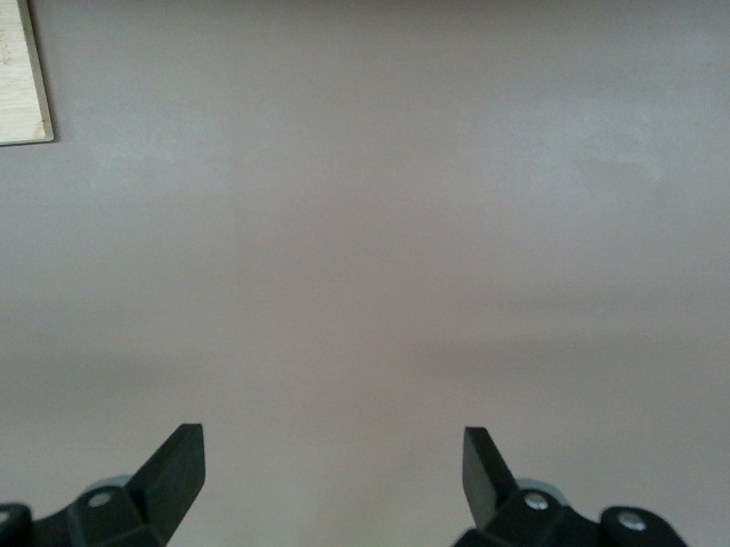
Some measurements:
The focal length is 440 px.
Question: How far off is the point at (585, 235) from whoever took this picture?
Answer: 60.1 centimeters

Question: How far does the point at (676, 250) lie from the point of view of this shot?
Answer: 60.8 centimeters

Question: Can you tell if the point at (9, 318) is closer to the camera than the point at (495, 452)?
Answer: no

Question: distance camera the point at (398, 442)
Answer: 64.4 centimeters

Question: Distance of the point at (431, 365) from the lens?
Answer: 62.5 centimeters

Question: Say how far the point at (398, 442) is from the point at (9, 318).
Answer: 56.5 centimeters

